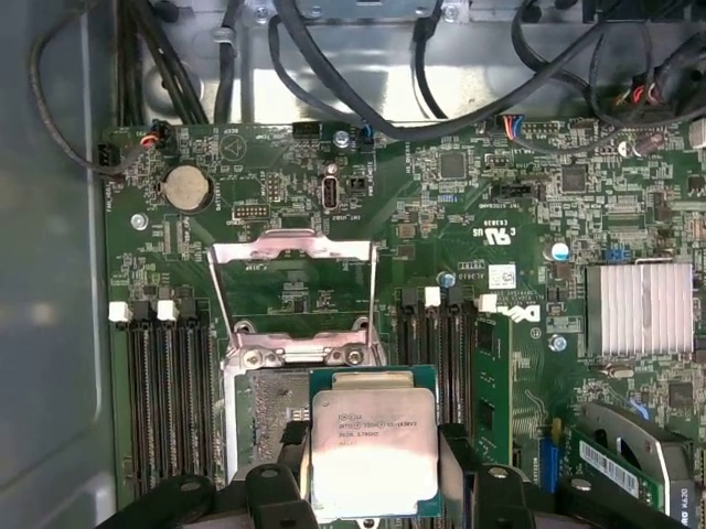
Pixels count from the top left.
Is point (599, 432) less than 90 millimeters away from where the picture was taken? no
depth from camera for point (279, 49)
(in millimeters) around 214 millimeters
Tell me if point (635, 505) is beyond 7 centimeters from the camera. yes
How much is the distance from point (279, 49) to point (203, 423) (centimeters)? around 18.4 centimeters
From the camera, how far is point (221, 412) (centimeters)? around 20.3 centimeters
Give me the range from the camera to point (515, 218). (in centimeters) around 20.7 centimeters
